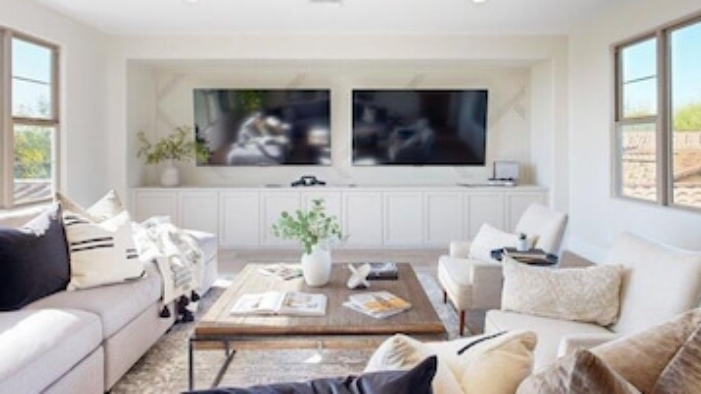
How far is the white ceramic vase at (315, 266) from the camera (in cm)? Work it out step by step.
Edges: (317, 245), (316, 287)
Actual size ≈ 23.2 cm
Size in pixels = √((317 - 316)² + (287 - 245)²) = 42 px
Focal length ≈ 500 px
Distance = focal length · actual size / size in pixels = 500 · 23.2 / 42 = 276.2 cm
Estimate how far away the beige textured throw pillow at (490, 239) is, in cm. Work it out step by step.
Edges: (476, 233), (514, 247)
Actual size ≈ 28.0 cm
Size in pixels = √((514 - 476)² + (247 - 233)²) = 40 px
Distance = focal length · actual size / size in pixels = 500 · 28.0 / 40 = 350.0 cm
